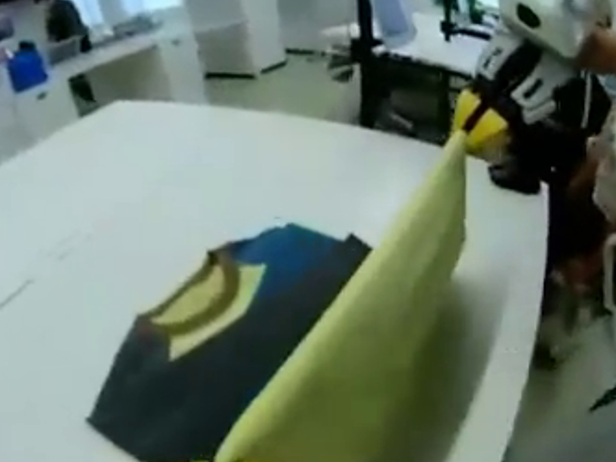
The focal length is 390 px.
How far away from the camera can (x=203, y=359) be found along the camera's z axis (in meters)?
0.333

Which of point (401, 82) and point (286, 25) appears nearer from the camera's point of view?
point (401, 82)

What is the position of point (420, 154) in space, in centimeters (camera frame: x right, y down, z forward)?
(20.2, -13.8, 67.6)

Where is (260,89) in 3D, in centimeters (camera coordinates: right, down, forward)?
(-38.3, -132.3, 350.3)

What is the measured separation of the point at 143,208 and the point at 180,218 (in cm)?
7.4

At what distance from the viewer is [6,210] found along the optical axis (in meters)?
0.600

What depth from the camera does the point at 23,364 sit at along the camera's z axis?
321mm

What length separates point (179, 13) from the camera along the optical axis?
13.179ft

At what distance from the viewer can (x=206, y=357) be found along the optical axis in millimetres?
334

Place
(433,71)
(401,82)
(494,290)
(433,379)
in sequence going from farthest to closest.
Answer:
(401,82) → (433,71) → (494,290) → (433,379)

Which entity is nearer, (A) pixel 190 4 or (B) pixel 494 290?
(B) pixel 494 290

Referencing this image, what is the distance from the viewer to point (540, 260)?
0.448 meters

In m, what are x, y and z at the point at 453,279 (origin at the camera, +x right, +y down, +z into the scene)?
(0.167, 0.048, 0.424)

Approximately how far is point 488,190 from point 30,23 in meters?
5.807

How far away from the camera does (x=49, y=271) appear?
1.461 ft

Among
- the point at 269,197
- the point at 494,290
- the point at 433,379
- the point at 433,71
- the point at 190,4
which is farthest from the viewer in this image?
the point at 190,4

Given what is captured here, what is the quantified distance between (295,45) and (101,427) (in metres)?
4.901

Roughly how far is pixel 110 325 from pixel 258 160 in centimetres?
38.5

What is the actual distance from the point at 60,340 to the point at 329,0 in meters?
4.615

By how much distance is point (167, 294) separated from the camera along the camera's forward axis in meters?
0.408

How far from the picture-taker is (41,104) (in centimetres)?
191.0

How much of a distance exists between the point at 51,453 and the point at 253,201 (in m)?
0.411

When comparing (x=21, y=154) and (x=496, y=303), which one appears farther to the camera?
(x=21, y=154)
